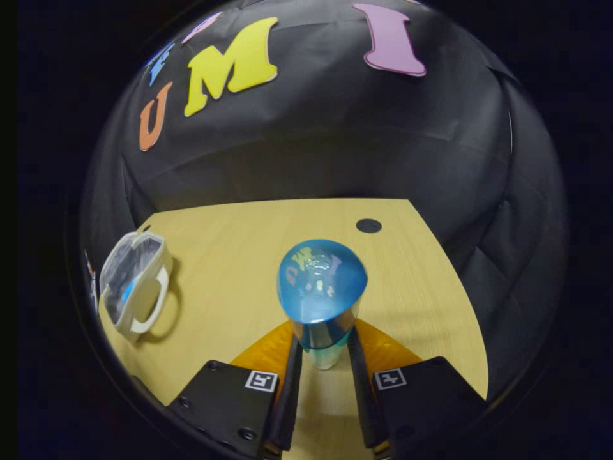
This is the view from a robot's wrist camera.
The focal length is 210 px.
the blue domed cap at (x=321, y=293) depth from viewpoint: 2.8 inches
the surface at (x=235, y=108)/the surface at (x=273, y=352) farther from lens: the surface at (x=235, y=108)
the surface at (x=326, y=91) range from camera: 18.1 inches
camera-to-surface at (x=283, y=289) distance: 3.1 inches
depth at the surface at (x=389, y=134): 20.4 inches
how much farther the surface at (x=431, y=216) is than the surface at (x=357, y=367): 23.2 inches
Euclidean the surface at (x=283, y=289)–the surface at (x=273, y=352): 1.9 inches
